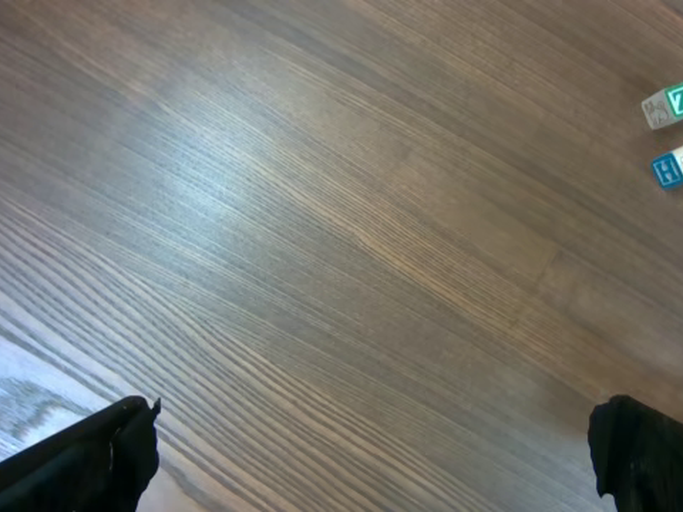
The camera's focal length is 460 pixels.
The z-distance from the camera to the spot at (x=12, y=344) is 38 cm.
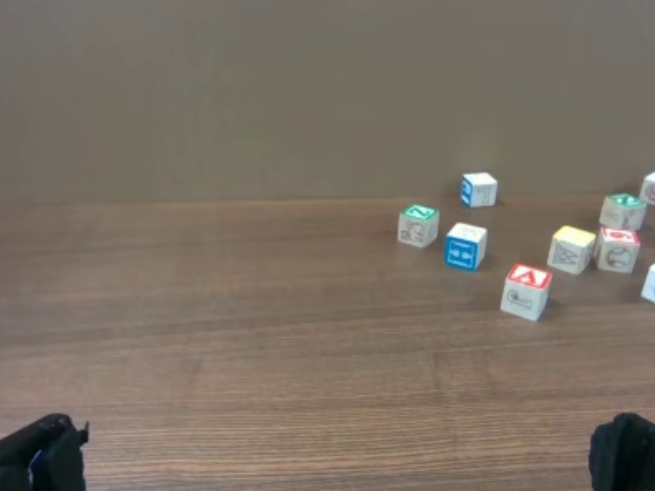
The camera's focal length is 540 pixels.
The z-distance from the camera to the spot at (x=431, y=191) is 64 cm.
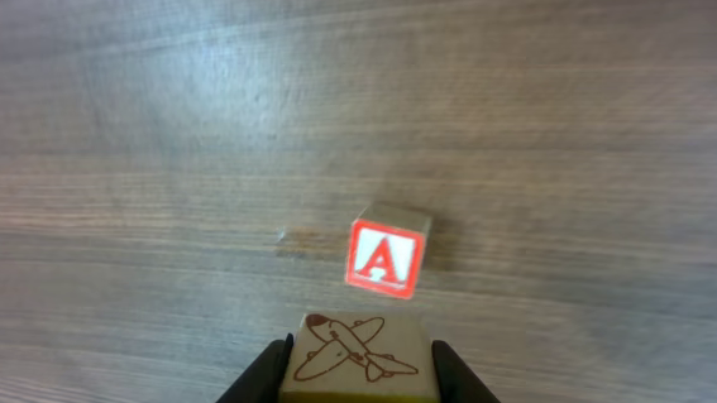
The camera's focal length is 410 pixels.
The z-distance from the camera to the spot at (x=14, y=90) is 23 cm.
